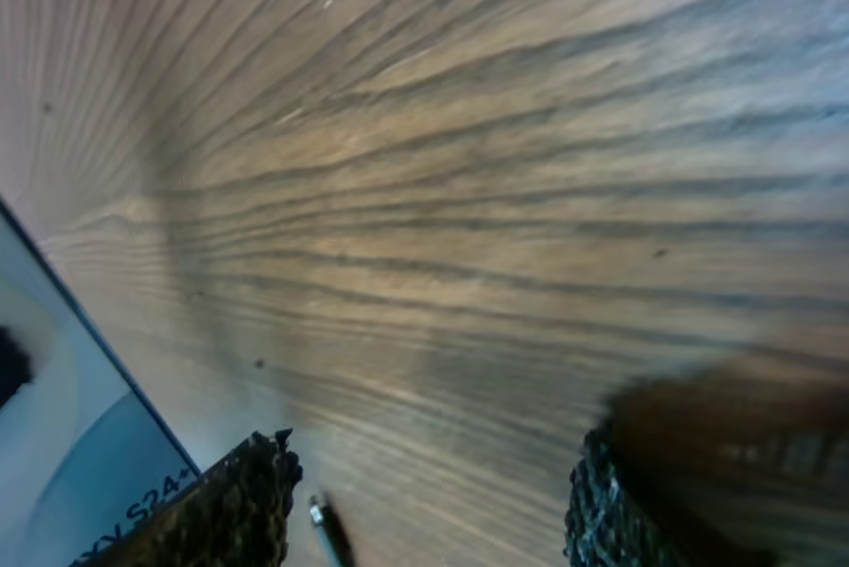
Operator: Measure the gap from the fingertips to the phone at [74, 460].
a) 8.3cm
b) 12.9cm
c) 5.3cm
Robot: b
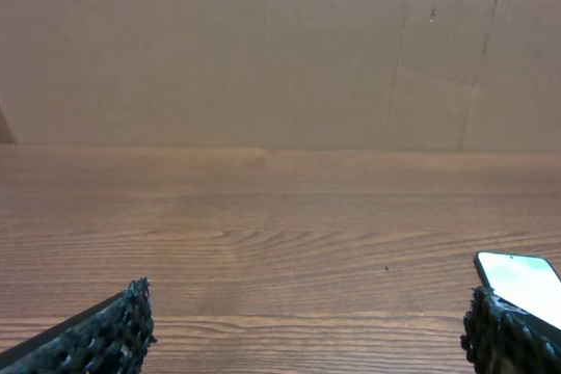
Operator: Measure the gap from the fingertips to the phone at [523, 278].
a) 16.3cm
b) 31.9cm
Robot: b
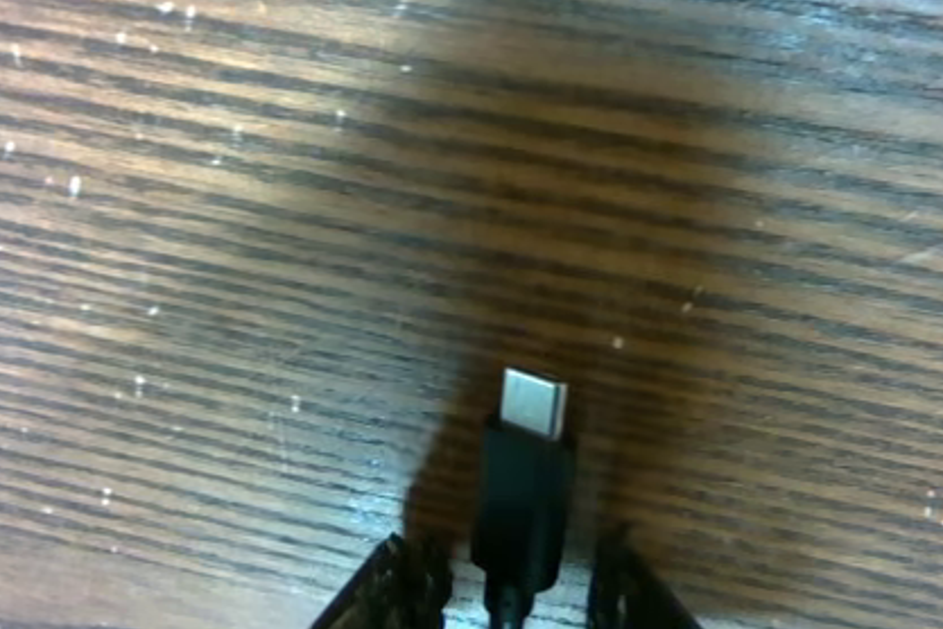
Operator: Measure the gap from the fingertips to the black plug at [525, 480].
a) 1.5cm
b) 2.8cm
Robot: a
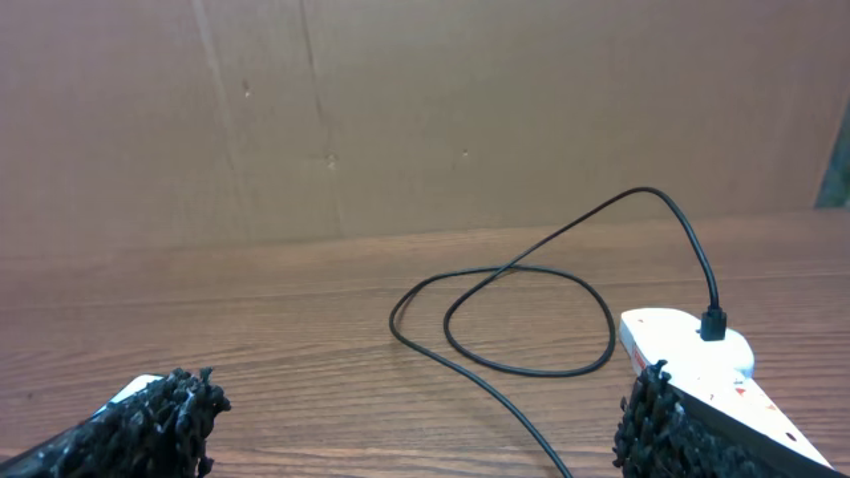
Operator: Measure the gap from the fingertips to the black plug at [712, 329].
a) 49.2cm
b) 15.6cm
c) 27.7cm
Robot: c
